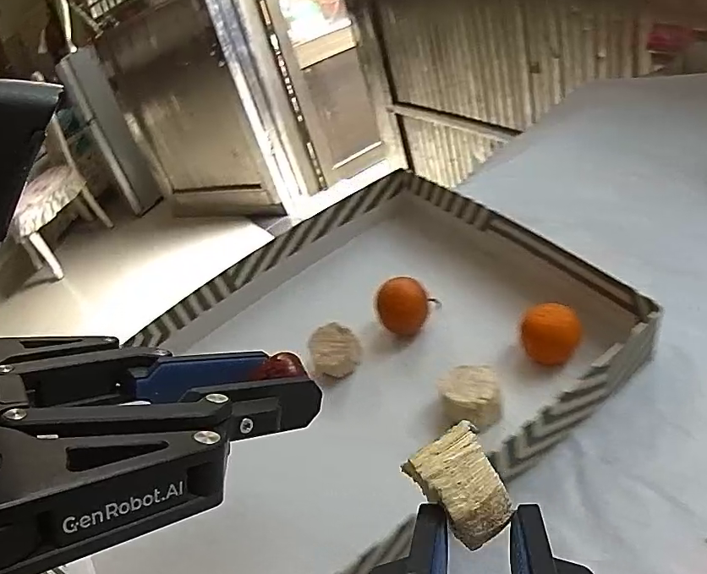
**Compare the point at <602, 217> with the point at <568, 499>: which one is closer to the camera? Use a full sentence.**
The point at <602, 217> and the point at <568, 499> differ in depth, and the closer of them is the point at <568, 499>.

**Looking at this photo, what's the depth of the point at <364, 527>? Use a full sentence.**
The z-distance from the camera to the point at <364, 527> is 8.5 inches.

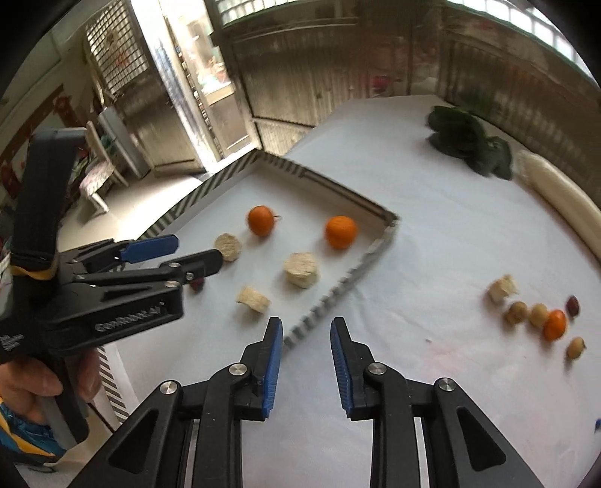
**Compare the point at <297, 401> with the point at <268, 357>: which one is closer to the camera? Use a full sentence.**
The point at <297, 401> and the point at <268, 357> differ in depth, and the closer of them is the point at <268, 357>.

**Looking at this photo, what's the depth of the point at <302, 258>? Use a full sentence.**
The z-distance from the camera to the point at <302, 258> is 8.3 inches.

